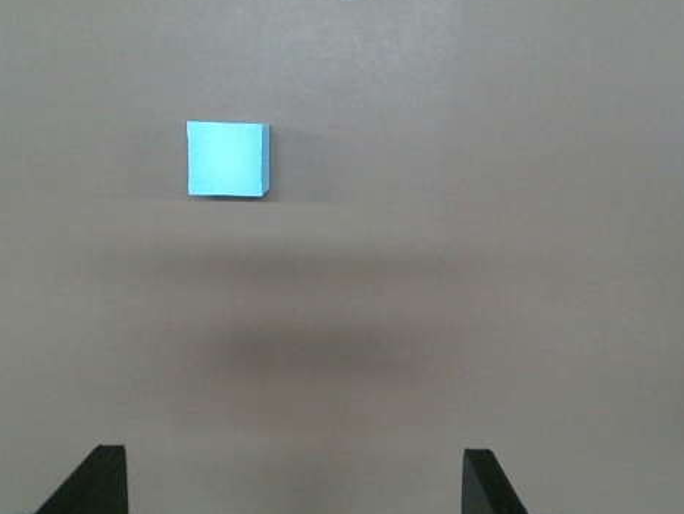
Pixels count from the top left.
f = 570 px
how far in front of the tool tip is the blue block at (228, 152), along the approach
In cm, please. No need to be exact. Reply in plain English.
Along where the gripper points, the separation between its tips and the blue block at (228, 152) is 33 centimeters.
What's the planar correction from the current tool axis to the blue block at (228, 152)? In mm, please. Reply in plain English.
In the gripper frame, pointing the fingers straight at the blue block at (228, 152) calls for a shift of 78 millimeters left and 111 millimeters up.
